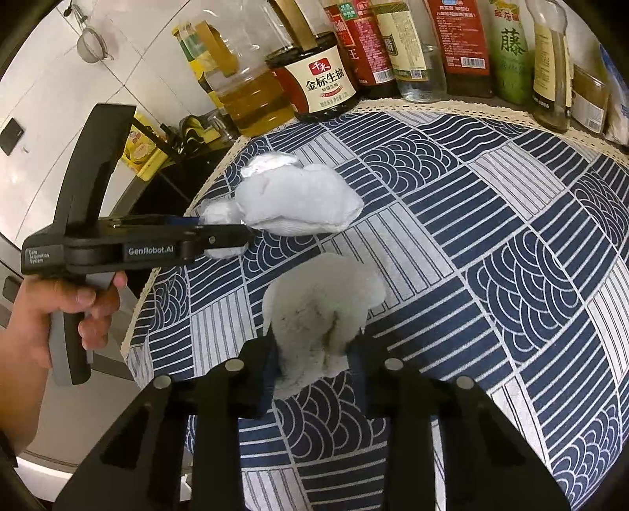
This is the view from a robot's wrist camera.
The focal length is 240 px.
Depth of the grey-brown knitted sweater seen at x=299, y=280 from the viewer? Grey-brown knitted sweater not found
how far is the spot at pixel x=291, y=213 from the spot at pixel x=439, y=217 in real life 108 mm
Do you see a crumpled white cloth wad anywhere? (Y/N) Y
